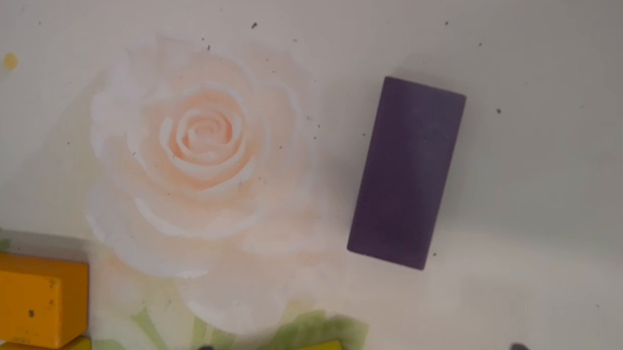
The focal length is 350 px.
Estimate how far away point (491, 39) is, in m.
0.134
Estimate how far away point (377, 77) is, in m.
0.138
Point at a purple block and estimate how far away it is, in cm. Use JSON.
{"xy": [407, 173], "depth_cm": 12.6}
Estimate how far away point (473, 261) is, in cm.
14.1
